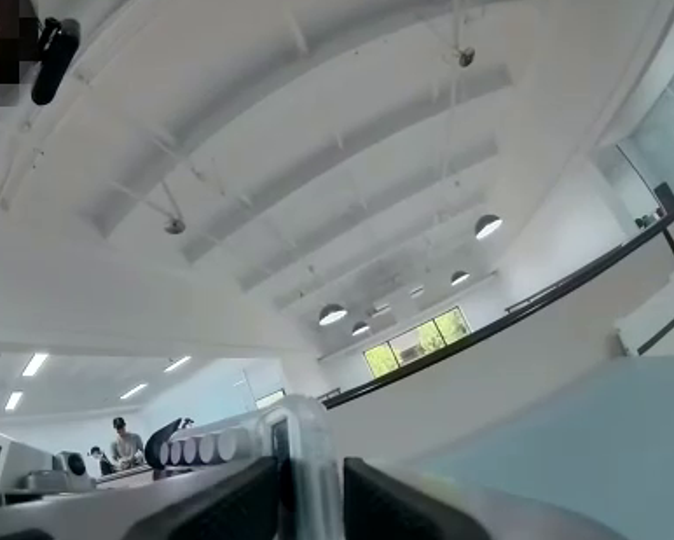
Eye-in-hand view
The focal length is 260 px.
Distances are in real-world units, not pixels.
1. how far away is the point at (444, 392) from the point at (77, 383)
I get 6.935 metres.
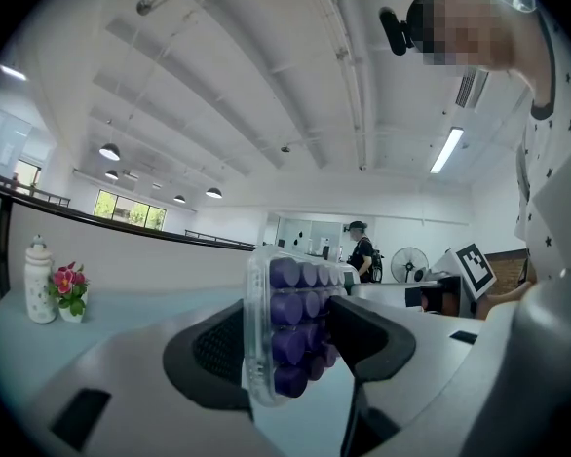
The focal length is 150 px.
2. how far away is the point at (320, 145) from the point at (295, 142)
I get 0.865 metres.
